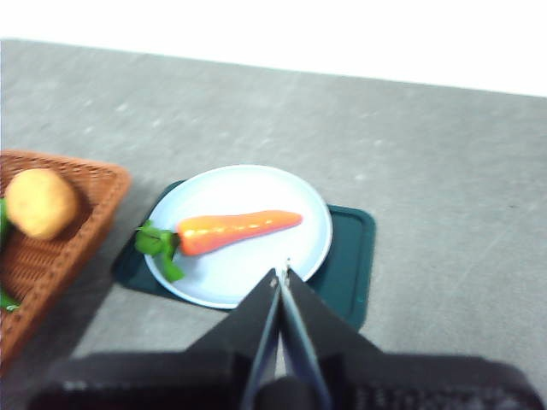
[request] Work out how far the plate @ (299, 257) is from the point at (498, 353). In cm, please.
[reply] approximately 20.2 centimetres
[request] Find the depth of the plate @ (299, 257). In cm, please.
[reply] approximately 41.3 centimetres
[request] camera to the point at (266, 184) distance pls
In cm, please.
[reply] approximately 47.8 centimetres
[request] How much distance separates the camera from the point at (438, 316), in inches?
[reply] approximately 14.7 inches
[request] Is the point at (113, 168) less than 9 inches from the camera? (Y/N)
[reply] N
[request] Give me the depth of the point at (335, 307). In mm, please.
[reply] approximately 377 millimetres
